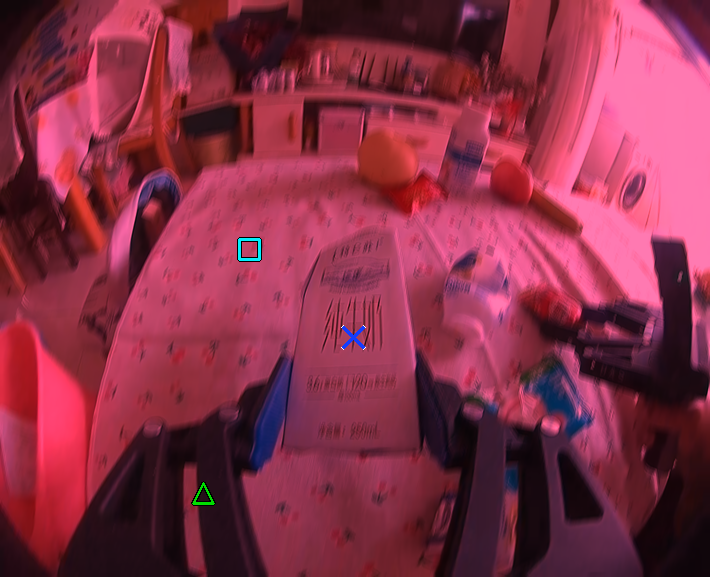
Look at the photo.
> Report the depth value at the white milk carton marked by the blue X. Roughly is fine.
0.12 m
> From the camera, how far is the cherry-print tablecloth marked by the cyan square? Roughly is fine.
0.24 m
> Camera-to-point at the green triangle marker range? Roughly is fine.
0.04 m
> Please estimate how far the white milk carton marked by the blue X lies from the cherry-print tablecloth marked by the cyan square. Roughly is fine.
0.17 m
